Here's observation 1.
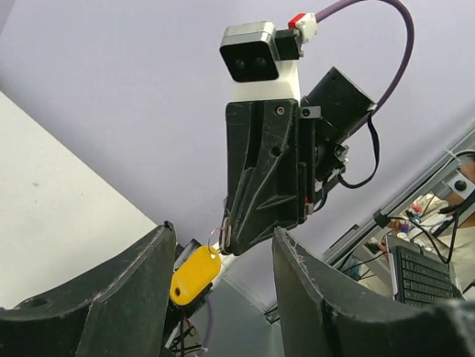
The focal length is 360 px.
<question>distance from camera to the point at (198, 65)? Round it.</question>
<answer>About 34 inches.</answer>
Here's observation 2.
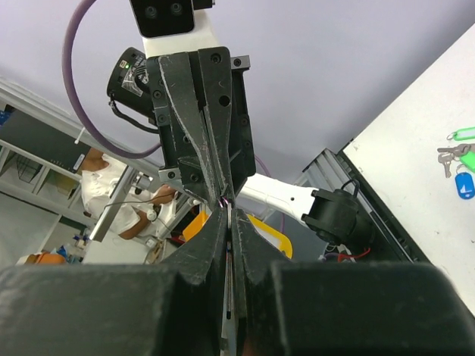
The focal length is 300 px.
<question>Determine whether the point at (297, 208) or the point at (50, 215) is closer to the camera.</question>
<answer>The point at (297, 208).</answer>
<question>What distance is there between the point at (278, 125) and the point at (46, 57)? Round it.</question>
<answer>About 21 inches.</answer>
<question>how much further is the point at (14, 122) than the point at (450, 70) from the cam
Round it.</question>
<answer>About 6 inches.</answer>
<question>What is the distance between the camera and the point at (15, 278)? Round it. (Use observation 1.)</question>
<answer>About 23 inches.</answer>
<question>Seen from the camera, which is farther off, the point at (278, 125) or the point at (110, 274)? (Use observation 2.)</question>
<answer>The point at (278, 125).</answer>
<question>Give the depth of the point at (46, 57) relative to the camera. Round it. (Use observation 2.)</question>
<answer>About 23 inches.</answer>
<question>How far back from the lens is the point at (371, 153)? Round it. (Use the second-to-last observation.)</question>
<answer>About 32 inches.</answer>
